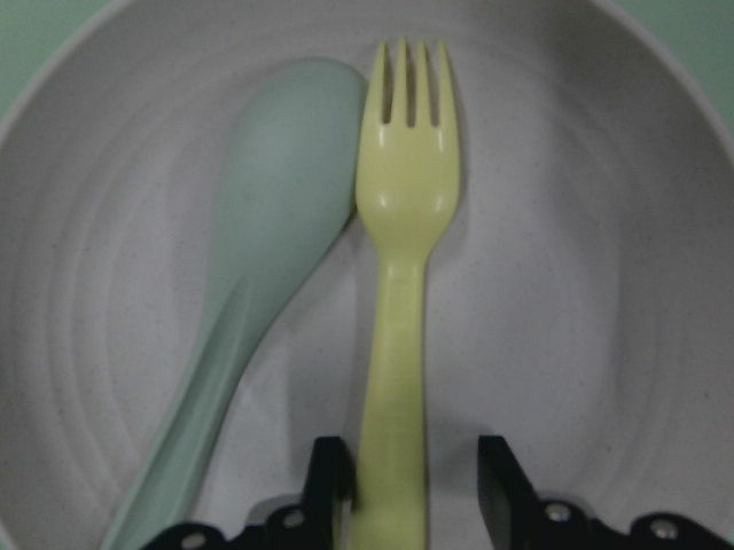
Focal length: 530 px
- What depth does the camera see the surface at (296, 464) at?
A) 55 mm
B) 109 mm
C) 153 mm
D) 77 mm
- C)
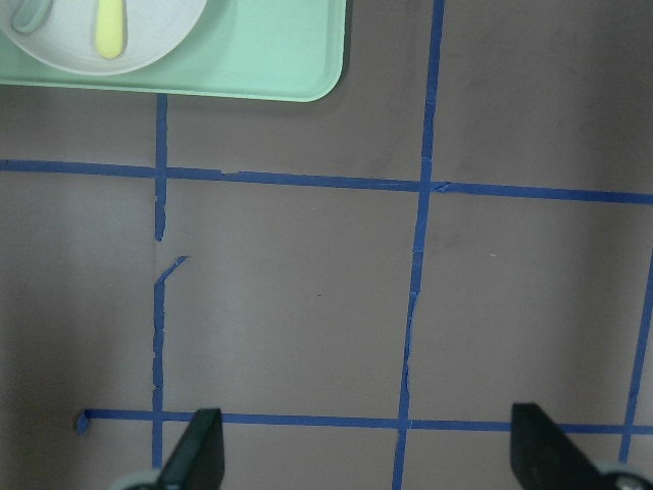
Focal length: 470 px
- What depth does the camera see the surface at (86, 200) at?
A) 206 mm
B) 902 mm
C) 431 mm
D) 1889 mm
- C)
